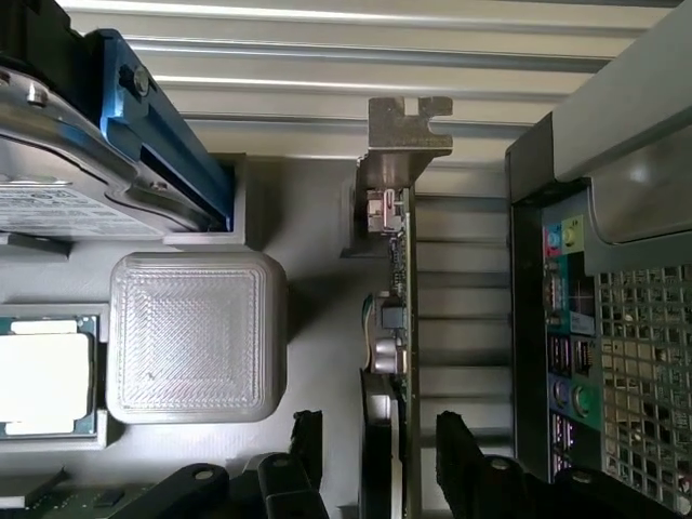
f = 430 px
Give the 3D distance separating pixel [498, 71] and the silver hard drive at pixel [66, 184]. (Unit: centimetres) 22 cm
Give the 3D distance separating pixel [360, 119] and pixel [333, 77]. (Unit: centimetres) 3 cm
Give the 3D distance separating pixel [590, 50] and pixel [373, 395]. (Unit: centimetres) 23 cm
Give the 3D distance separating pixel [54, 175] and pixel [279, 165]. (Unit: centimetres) 12 cm
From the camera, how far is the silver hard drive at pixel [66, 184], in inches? 4 in
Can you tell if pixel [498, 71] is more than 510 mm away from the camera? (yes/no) no
